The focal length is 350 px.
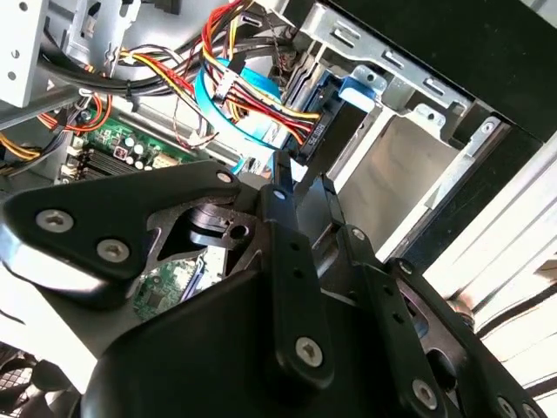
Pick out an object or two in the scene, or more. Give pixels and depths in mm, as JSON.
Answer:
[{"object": "disk", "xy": [348, 95], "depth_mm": 156}]

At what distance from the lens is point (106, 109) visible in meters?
0.287

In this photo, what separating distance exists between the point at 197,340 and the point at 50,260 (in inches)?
1.23

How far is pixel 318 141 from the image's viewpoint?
0.175 m

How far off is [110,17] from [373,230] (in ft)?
0.770

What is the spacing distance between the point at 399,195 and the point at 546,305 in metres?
0.284

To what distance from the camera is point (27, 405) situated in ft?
0.977

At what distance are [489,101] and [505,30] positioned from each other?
2.7cm

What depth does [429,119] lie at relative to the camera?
0.541ft

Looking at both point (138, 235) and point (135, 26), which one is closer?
point (138, 235)

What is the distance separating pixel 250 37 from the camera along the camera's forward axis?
22.5cm

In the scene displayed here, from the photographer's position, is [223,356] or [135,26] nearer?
[223,356]

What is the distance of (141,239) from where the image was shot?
0.076m

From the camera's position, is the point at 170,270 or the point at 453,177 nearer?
the point at 453,177

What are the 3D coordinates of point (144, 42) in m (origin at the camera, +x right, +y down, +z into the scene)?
(-0.112, -0.139, 0.287)

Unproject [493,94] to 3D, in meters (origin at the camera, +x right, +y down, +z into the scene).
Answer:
(0.092, -0.048, 0.144)

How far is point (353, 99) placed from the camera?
15.7cm

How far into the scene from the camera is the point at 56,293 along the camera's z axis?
2.62 inches
